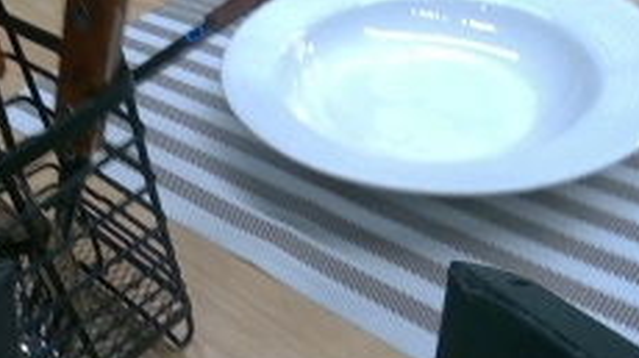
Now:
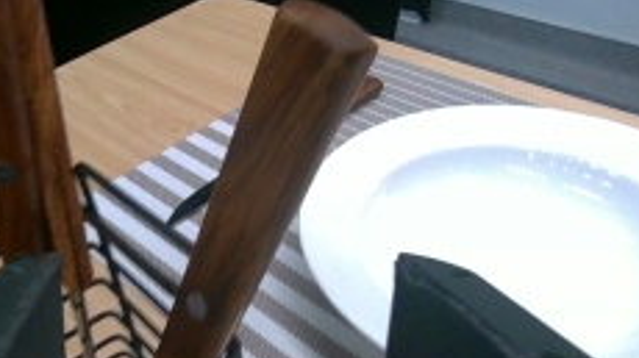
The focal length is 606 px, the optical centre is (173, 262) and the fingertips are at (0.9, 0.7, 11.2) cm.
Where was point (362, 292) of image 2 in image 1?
[289, 128]
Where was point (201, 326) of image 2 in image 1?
[86, 33]
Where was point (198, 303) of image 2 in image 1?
[81, 13]
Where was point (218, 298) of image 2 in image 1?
[97, 0]
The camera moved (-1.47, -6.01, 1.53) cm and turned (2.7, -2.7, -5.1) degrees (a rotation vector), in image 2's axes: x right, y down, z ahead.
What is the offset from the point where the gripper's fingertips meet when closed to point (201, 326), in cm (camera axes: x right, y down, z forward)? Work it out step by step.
Same point in image 1: (86, 33)
Lens distortion: small
Without the rotation = (86, 33) rotated by (-2.7, 2.7, 5.1) degrees = (135, 61)
Disparity in y = 61 - 326 = -265 px
Pixels from centre = 61 - 262 = -201 px
Depth = (focal length * move down - pixels from centre * move ahead) / disparity = (606 * (-6.01) - (-201) * 1.53) / (-265) = (-3642.06 - (-307.53)) / (-265) = -3334.53 / (-265) = 12.6 cm
Right of the camera = (x - centre x) * depth / focal length = (201 - 173) * 12.6 / 606 = 0.6 cm
Down from the camera = (y - centre y) * depth / focal length = (326 - 262) * 12.6 / 606 = 1.3 cm
Offset = (right, down, depth) - fingertips = (0.6, 1.3, 12.6) - (0.9, 0.7, 11.2) = (-0.3, 0.6, 1.4) cm
Is that point where the fingertips would close? maybe
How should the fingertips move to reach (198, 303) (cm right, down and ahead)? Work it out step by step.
Same point in image 1: (81, 13)
Lens distortion: small
Without the rotation = (81, 13) rotated by (-2.7, 2.7, 5.1) degrees = (132, 41)
Disparity in y = 41 - 303 = -262 px
Pixels from centre = 41 - 262 = -221 px
Depth = (focal length * move down - pixels from centre * move ahead) / disparity = (606 * (-6.01) - (-221) * 1.53) / (-262) = (-3642.06 - (-338.13)) / (-262) = -3303.93 / (-262) = 12.6 cm
Right of the camera = (x - centre x) * depth / focal length = (198 - 173) * 12.6 / 606 = 0.5 cm
Down from the camera = (y - centre y) * depth / focal length = (303 - 262) * 12.6 / 606 = 0.9 cm
Offset = (right, down, depth) - fingertips = (0.5, 0.9, 12.6) - (0.9, 0.7, 11.2) = (-0.4, 0.2, 1.4) cm
Is that point where the fingertips would close? maybe
